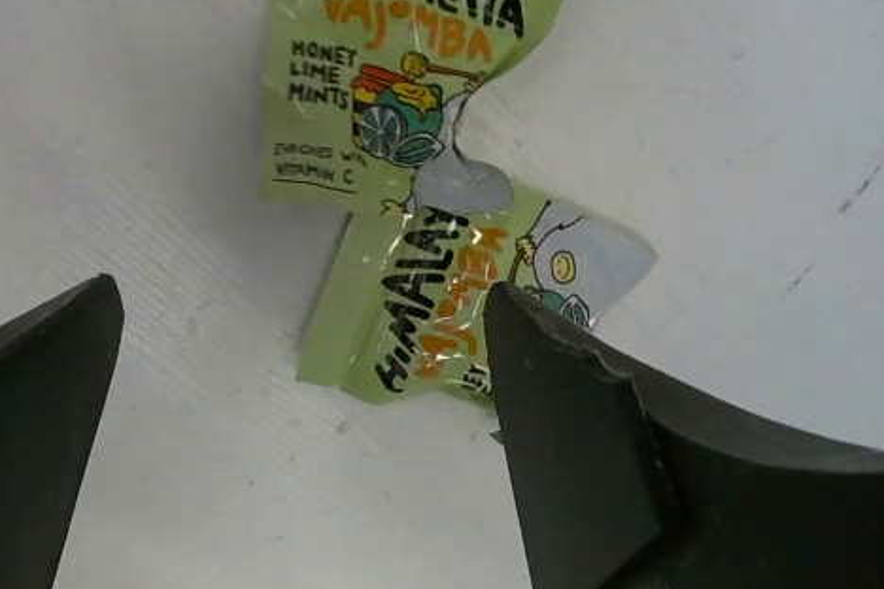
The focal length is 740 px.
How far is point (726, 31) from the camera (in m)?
0.245
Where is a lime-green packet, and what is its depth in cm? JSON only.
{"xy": [397, 325], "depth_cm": 24.7}
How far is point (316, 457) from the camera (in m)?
0.264
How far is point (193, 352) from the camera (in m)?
0.254
